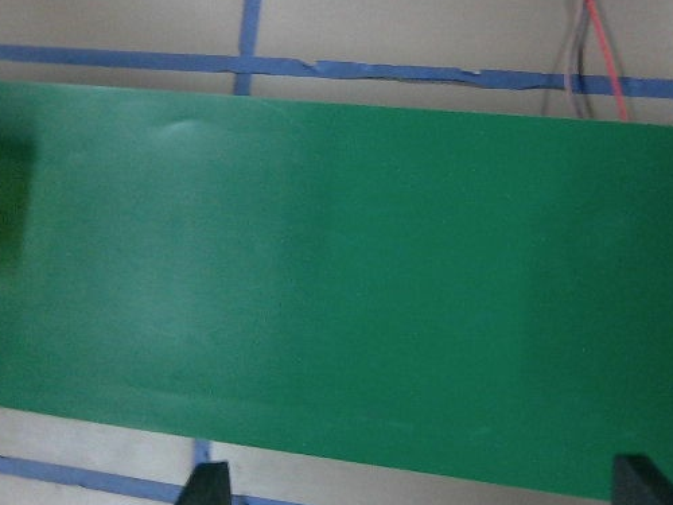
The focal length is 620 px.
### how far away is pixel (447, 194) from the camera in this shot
It's roughly 262 mm from the lens.

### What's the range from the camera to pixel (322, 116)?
The depth is 272 mm.

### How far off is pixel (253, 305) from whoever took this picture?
It's roughly 276 mm from the lens.

